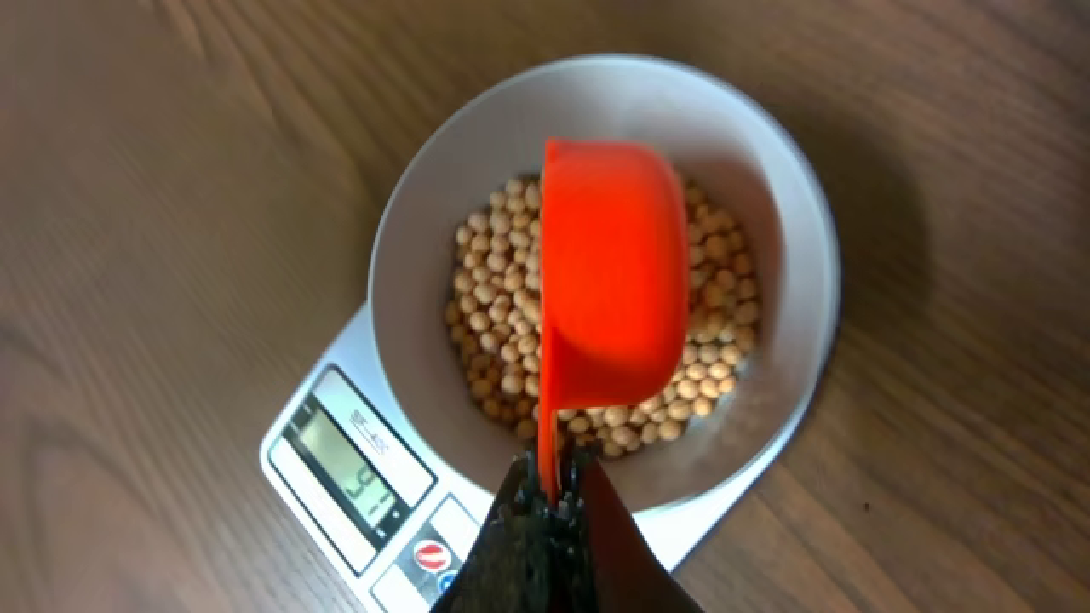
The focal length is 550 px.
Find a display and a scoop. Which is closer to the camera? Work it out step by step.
Display: pixel (349, 470), depth ≈ 22.3 cm
Scoop: pixel (615, 239), depth ≈ 9.9 cm
Depths: 9.9 < 22.3
Closer to the camera: scoop
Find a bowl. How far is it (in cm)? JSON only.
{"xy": [649, 101], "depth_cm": 15.3}
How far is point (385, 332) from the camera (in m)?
0.157
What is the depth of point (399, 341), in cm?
16.0
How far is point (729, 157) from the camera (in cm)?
15.1
